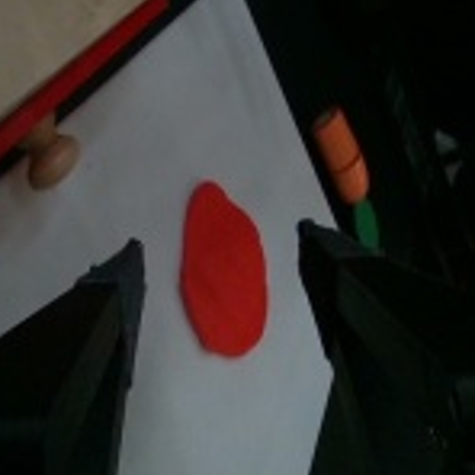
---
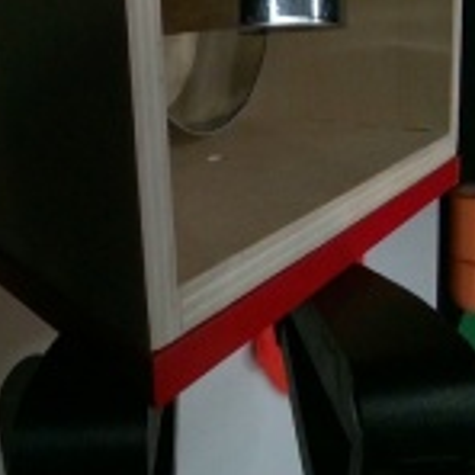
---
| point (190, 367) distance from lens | 3.1 in |
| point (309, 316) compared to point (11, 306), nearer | point (309, 316) |
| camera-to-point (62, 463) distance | 2.8 in |
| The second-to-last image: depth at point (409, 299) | 3.8 in |
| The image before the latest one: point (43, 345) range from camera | 3.5 in |
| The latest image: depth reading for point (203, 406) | 8.5 in |
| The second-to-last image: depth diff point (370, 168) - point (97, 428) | 16.9 in |
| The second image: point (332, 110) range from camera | 6.2 in |
